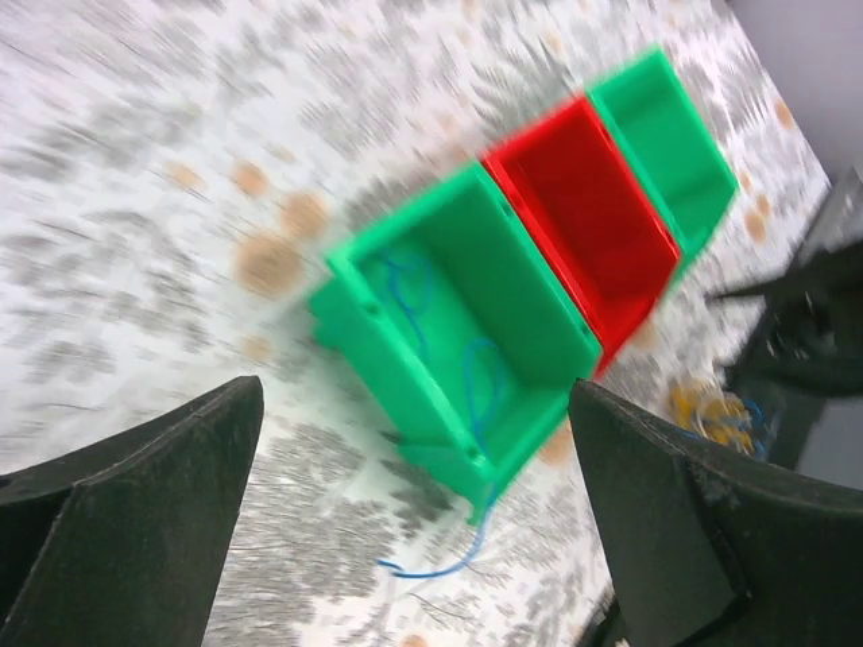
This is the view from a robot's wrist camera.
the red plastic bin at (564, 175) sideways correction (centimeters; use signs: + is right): +11
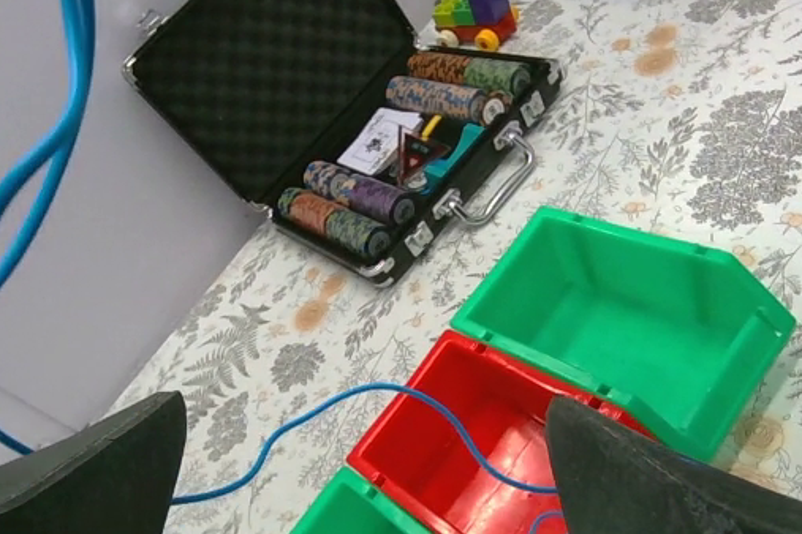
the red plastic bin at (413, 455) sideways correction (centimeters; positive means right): +3
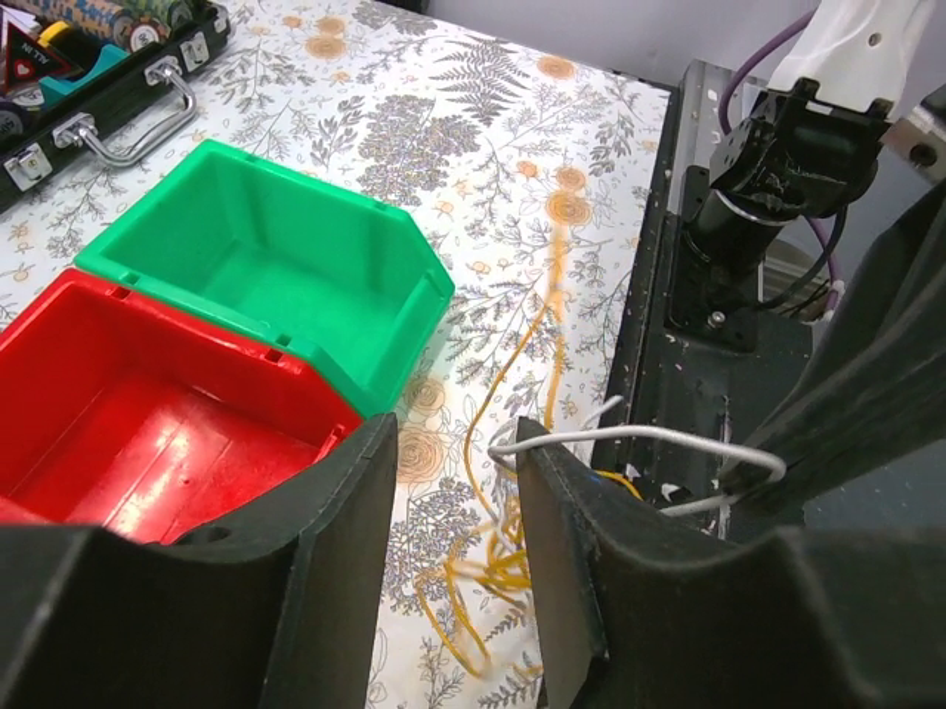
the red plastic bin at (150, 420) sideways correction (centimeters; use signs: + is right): -18
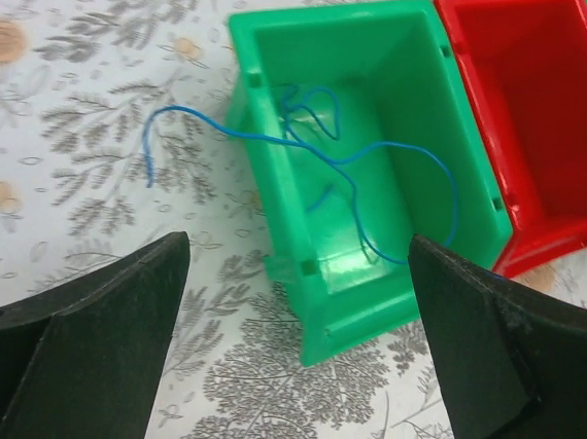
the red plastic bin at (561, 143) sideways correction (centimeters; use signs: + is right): +19
